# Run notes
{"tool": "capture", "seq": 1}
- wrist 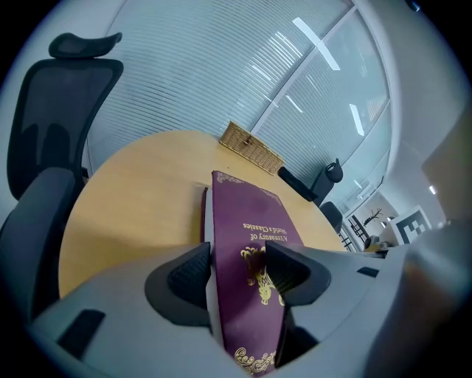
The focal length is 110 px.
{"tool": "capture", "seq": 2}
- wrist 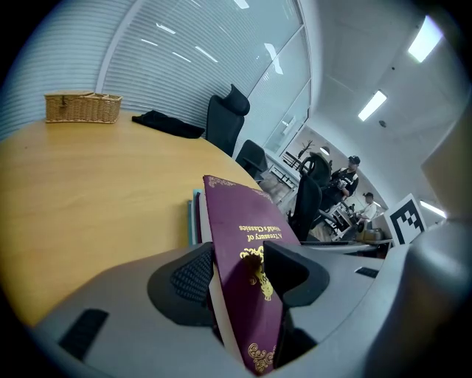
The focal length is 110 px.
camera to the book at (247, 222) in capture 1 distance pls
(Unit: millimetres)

It's roughly 111 mm from the lens.

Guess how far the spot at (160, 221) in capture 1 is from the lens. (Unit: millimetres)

Roughly 109 mm.

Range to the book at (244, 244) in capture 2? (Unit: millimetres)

Around 102 mm.

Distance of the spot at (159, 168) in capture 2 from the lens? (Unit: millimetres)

Maybe 225 mm.

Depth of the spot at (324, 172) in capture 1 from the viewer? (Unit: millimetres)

Roughly 766 mm.

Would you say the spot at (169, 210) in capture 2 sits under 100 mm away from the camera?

no

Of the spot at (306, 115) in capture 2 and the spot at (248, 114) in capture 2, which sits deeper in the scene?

The spot at (306, 115) in capture 2 is further away.

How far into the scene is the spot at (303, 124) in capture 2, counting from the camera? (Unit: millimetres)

That's 2944 mm.

